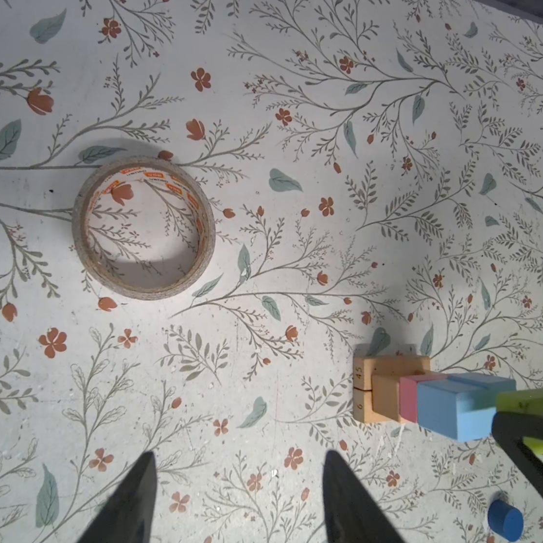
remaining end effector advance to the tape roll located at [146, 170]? around 17.2 cm
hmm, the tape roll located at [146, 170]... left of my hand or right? left
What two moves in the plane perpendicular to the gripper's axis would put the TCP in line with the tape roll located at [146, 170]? 6.0 cm to the left and 5.2 cm up
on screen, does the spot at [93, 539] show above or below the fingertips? below
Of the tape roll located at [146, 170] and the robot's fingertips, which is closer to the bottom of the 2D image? the robot's fingertips
